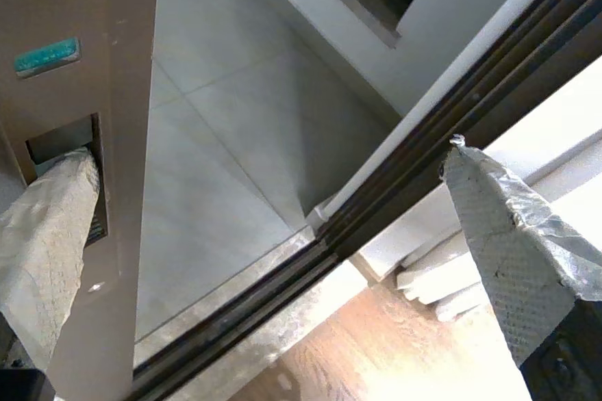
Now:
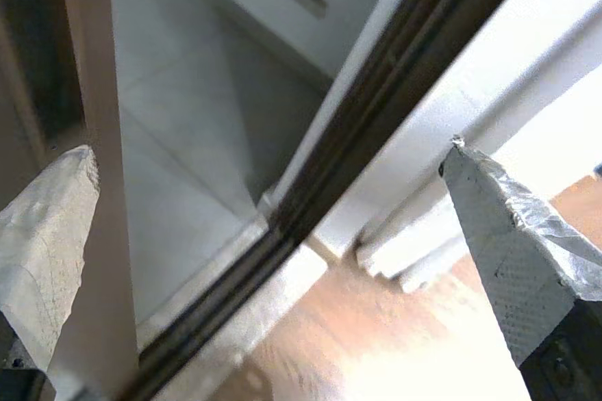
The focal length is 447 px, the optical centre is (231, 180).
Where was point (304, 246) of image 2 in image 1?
[348, 261]
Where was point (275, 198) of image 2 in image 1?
[327, 212]
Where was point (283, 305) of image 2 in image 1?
[320, 314]
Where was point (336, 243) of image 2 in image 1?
[380, 264]
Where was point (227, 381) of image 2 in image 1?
[259, 376]
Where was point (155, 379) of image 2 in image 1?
[194, 363]
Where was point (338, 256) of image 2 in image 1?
[380, 276]
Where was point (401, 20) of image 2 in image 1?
[491, 62]
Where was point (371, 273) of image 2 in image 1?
[408, 297]
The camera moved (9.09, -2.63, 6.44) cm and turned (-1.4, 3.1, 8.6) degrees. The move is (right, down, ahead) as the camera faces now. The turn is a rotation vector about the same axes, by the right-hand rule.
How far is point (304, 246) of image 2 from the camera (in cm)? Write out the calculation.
Match in image 1: (348, 261)
Lens distortion: small
Without the rotation = (348, 261) rotated by (1.4, -3.1, -8.6) degrees = (332, 233)
Shift in x = 332 - 304 = 28 px
Pixels from centre = 332 - 231 = 101 px
Depth = (focal length * move right - pixels from centre * move ahead) / shift = (447 * 9.09 - 101 * 6.44) / 28 = (4063.23 - 650.44) / 28 = 3412.79 / 28 = 121.9 cm
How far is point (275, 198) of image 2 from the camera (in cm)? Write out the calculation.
Match in image 1: (327, 212)
Lens distortion: small
Without the rotation = (327, 212) rotated by (1.4, -3.1, -8.6) degrees = (305, 188)
Shift in x = 305 - 275 = 30 px
Pixels from centre = 305 - 231 = 74 px
Depth = (focal length * move right - pixels from centre * move ahead) / shift = (447 * 9.09 - 74 * 6.44) / 30 = (4063.23 - 476.56) / 30 = 3586.67 / 30 = 119.6 cm
